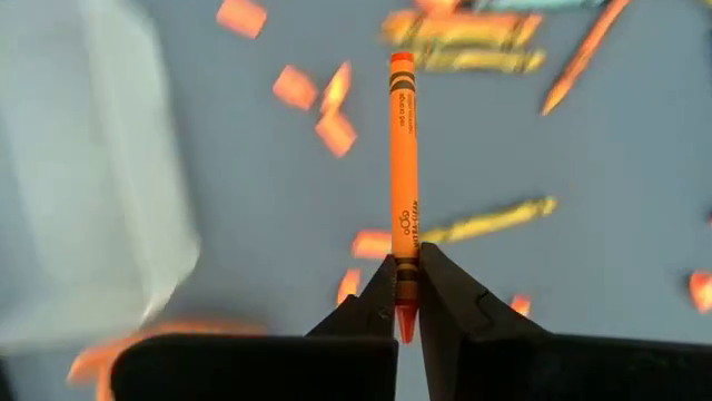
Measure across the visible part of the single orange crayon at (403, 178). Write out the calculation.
Physical size ≈ 8.6 cm
Edge pixels: (402, 52), (406, 342)
Size in pixels = √((406 - 402)² + (342 - 52)²) = 290 px
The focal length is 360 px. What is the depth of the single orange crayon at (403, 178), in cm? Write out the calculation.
Depth = focal length × physical size / size in pixels = 360 × 8.6 / 290 = 10.7 cm
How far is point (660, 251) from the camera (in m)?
0.232
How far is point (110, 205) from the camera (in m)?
0.235
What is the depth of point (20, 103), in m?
0.230
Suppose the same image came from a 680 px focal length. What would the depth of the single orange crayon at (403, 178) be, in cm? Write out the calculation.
Depth = focal length × physical size / size in pixels = 680 × 8.6 / 290 = 20.2 cm
